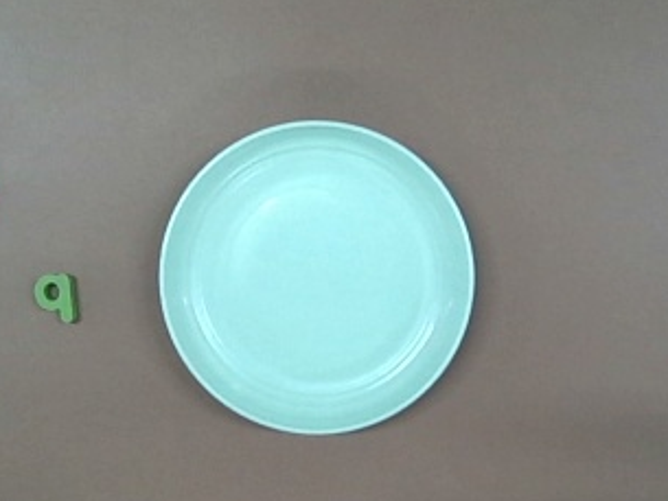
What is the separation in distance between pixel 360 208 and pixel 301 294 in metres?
0.07

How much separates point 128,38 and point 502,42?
24.0cm

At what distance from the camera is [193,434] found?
0.57 m

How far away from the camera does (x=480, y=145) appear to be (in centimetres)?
55.9

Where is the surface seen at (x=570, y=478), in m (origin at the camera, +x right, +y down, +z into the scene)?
(0.161, 0.155, 0.565)

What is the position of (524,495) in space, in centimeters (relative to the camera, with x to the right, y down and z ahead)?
(13.0, 16.8, 56.6)

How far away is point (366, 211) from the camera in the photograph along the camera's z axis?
1.823 ft

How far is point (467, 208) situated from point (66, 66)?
0.28 m

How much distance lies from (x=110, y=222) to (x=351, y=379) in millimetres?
190

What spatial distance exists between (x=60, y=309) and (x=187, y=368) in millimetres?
93

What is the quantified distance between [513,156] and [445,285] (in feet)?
0.31

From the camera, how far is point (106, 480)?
57.2 cm

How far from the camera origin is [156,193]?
0.56 meters

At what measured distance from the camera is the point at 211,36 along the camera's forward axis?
22.02 inches

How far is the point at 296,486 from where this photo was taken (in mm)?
569

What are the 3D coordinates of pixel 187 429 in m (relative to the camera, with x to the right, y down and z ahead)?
(-0.100, 0.123, 0.569)

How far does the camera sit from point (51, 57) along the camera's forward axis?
56.2 cm

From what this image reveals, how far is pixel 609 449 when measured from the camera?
0.56 metres
